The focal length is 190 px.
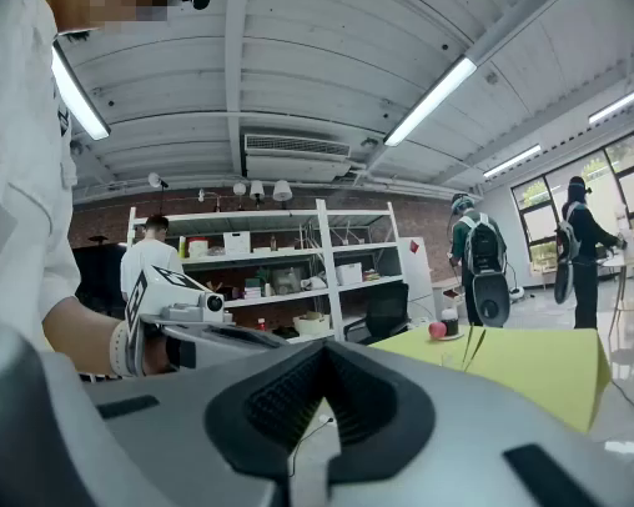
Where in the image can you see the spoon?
(468, 340)

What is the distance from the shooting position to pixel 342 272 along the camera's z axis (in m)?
1.929

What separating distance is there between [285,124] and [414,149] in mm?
1947

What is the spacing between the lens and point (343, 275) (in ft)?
6.332

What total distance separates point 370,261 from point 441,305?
1.357 metres

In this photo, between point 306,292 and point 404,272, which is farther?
point 404,272

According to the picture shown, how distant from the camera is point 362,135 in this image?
209.8 cm

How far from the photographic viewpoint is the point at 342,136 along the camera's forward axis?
2102 millimetres

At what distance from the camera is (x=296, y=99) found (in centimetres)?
153.2

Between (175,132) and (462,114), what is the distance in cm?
340.0

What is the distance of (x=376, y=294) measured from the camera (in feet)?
6.422

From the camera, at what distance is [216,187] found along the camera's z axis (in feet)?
7.680

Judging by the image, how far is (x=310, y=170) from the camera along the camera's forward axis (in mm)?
2313

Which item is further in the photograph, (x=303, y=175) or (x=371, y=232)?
(x=371, y=232)

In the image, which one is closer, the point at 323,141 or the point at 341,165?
the point at 323,141

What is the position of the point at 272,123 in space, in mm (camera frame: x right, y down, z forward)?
(-493, -1413, 1771)

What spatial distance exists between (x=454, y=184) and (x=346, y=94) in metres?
3.553

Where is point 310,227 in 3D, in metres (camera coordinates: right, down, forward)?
(-0.088, -0.325, 2.368)
